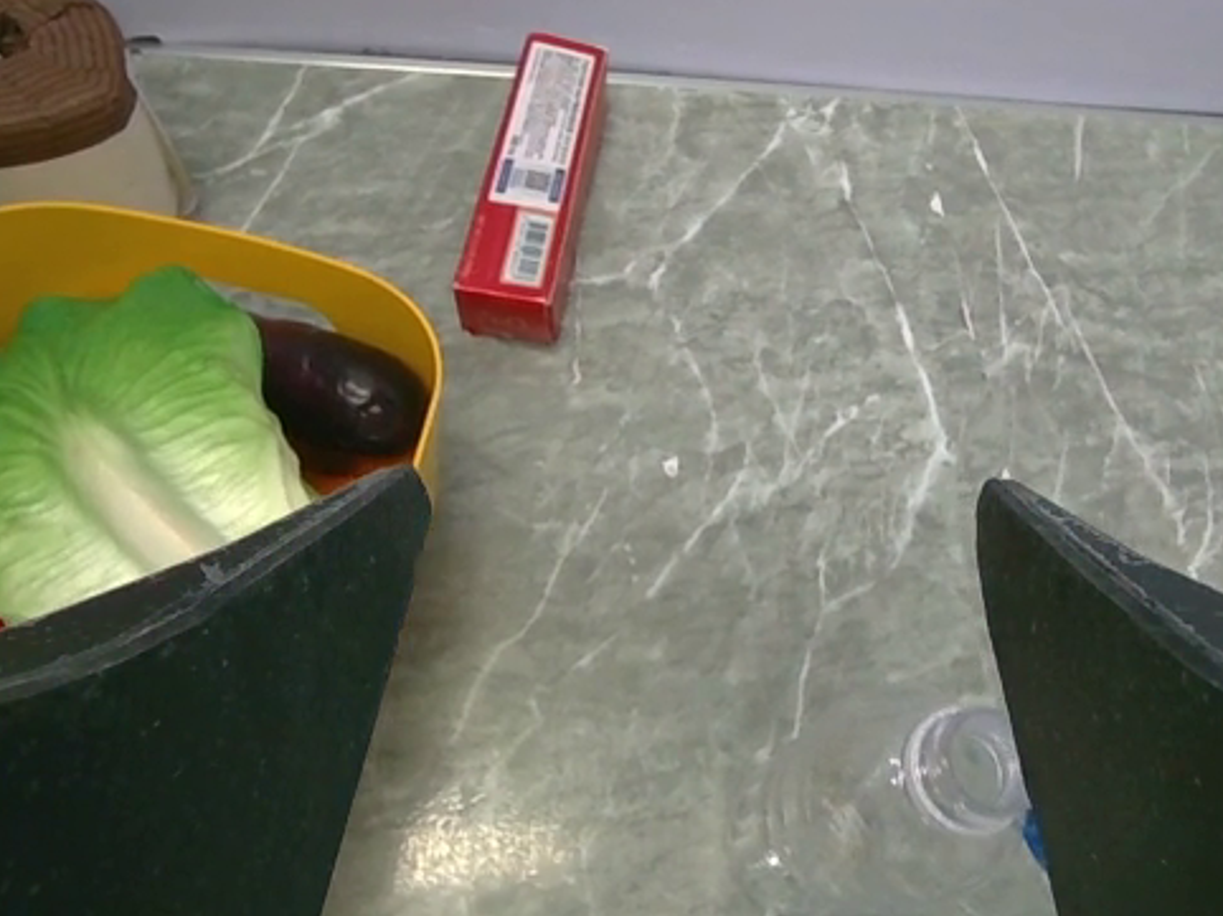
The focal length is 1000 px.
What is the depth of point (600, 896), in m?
0.394
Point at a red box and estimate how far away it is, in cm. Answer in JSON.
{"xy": [516, 270], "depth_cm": 49.6}
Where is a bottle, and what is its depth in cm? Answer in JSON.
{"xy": [843, 803], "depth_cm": 42.9}
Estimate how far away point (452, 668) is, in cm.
43.0
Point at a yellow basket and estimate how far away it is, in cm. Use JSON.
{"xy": [8, 257], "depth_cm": 37.8}
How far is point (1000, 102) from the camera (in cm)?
68.6
